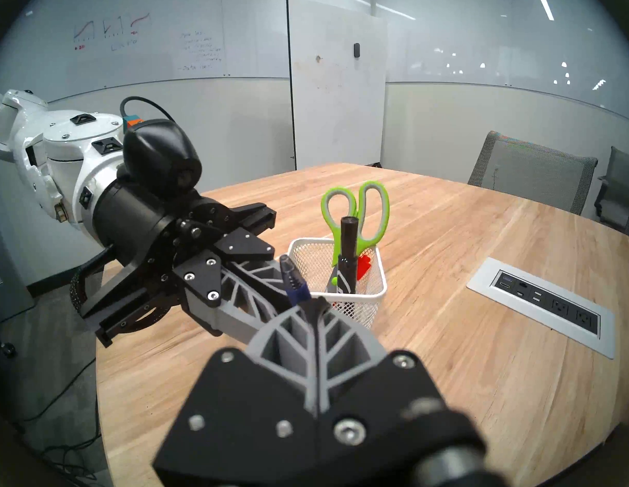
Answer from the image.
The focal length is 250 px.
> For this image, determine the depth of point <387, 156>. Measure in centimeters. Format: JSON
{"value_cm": 292.4}
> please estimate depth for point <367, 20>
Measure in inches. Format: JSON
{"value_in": 79.9}
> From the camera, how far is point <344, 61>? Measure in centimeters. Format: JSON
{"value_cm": 207.7}
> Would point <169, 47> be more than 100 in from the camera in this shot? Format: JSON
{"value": false}
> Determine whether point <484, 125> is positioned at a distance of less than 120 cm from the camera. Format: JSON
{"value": false}
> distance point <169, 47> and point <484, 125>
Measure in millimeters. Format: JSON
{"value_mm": 2618}
